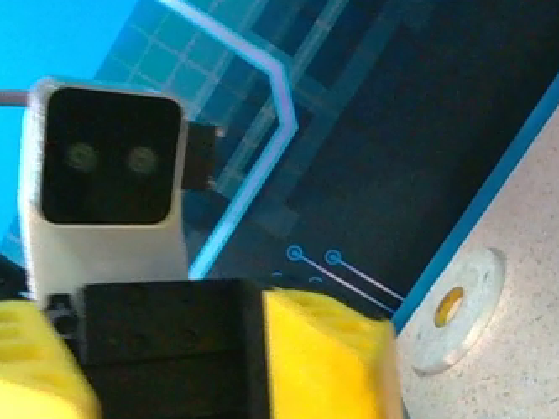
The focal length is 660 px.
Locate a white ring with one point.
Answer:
(454, 307)

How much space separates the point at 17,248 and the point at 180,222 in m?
0.572

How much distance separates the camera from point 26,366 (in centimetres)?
13.1

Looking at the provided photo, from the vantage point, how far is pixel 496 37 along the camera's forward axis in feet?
2.273

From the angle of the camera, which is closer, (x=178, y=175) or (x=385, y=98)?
(x=178, y=175)

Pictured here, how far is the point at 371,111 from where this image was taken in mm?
705

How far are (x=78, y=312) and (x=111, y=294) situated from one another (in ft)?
0.038

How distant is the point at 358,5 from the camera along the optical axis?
2.246 feet

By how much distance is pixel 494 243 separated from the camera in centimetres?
58.5

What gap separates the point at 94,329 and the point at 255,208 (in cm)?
53.0

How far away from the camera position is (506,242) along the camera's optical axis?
0.566m

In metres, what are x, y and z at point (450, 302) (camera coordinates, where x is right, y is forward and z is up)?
(0.154, 0.579, -0.084)

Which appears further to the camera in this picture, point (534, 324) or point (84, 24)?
point (84, 24)

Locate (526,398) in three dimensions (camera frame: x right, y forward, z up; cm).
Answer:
(16.0, 41.4, -12.3)

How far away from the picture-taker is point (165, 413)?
20.1 centimetres

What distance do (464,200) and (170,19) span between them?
1.214ft

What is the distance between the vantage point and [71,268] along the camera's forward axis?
206mm

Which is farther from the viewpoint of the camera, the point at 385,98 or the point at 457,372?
the point at 385,98
